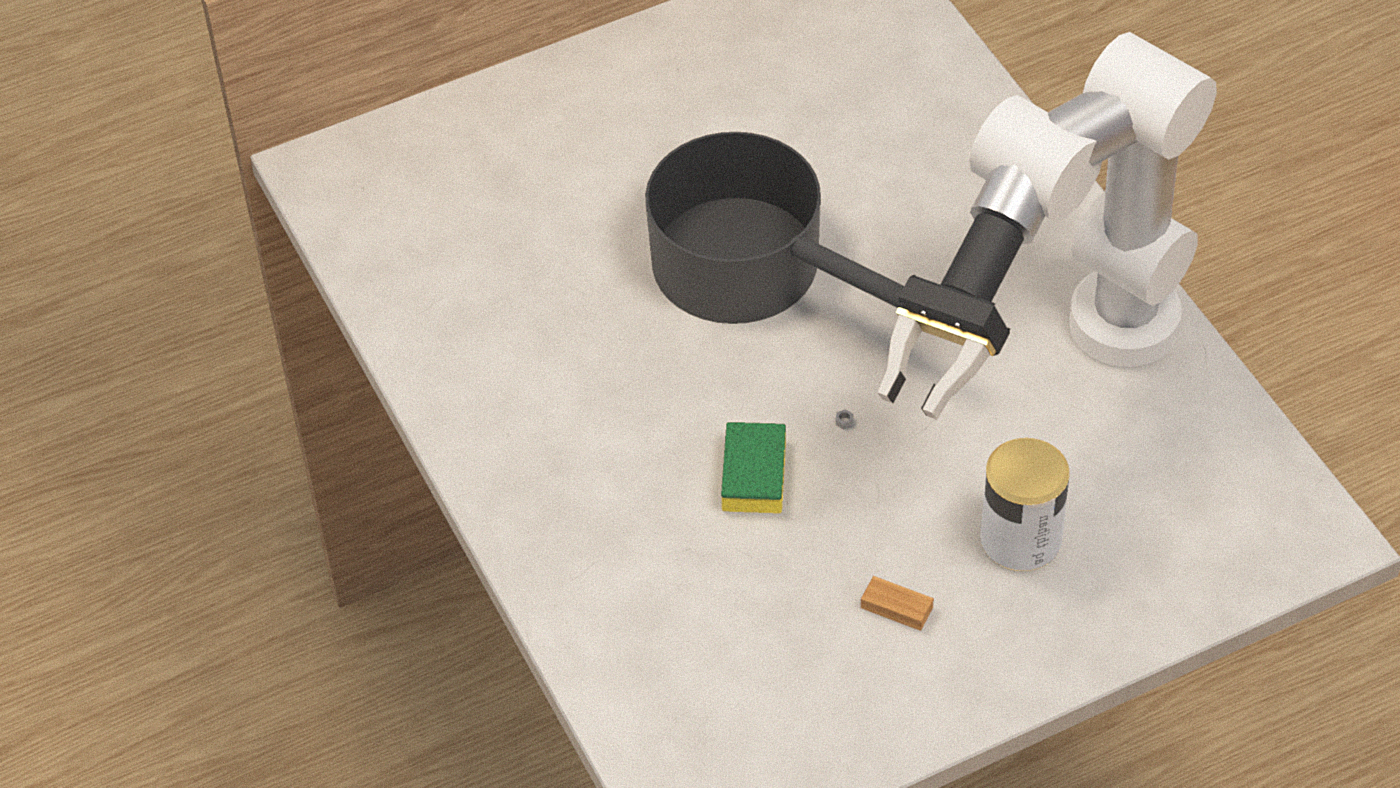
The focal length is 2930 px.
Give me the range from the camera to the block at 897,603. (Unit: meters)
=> 2.62 m
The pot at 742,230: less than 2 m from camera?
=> no
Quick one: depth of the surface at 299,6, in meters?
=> 2.89 m
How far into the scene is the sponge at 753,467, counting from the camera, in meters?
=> 2.70 m
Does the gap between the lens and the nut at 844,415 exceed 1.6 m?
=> yes
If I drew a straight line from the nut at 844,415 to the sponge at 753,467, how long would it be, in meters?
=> 0.12 m
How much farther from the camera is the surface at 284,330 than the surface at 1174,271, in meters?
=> 0.49 m
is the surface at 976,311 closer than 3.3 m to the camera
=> yes
